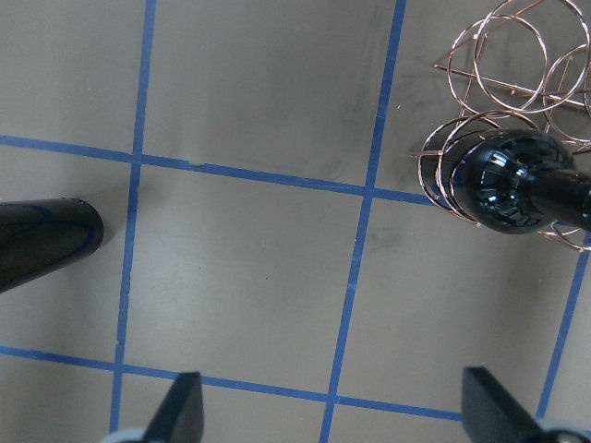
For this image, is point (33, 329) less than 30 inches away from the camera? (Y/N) Y
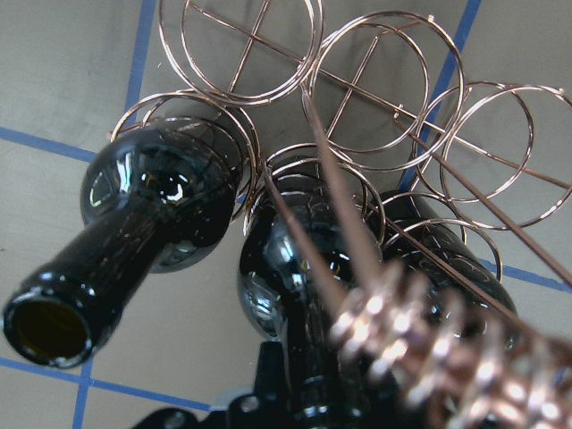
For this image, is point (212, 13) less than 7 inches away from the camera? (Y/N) N
